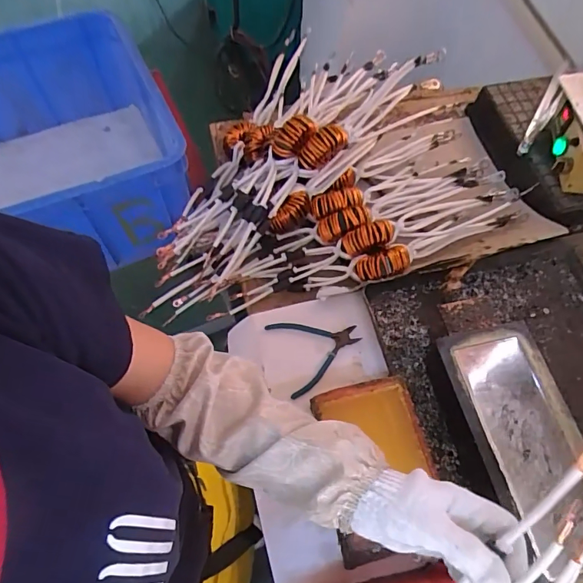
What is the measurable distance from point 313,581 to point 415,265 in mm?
501

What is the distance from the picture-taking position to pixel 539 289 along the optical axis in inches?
28.91

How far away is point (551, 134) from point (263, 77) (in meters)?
1.539

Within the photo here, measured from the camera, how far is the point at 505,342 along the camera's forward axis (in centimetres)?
58.9

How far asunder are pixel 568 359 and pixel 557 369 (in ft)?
0.097

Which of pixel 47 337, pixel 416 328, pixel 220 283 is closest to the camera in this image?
pixel 47 337

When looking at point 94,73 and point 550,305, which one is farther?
point 94,73

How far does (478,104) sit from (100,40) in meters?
0.760

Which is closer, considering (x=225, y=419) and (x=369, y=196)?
(x=225, y=419)

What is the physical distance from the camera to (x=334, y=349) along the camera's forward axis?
2.227 ft

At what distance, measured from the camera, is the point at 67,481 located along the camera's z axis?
0.218 metres

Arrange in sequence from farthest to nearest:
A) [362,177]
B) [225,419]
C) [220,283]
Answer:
[362,177]
[220,283]
[225,419]

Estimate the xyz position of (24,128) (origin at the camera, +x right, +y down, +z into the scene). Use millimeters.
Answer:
(-560, -333, 1015)

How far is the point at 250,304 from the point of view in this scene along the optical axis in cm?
74.4

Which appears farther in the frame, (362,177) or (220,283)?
(362,177)

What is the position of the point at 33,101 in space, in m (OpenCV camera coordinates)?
(-0.524, -0.378, 0.991)

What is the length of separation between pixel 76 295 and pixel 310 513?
0.773 ft

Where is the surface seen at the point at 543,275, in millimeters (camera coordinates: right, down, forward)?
(442, -25, 746)

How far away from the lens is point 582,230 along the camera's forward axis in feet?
2.669

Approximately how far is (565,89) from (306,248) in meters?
0.523

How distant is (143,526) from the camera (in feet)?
0.776

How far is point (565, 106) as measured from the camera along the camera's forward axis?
790mm

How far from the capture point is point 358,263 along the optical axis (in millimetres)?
724
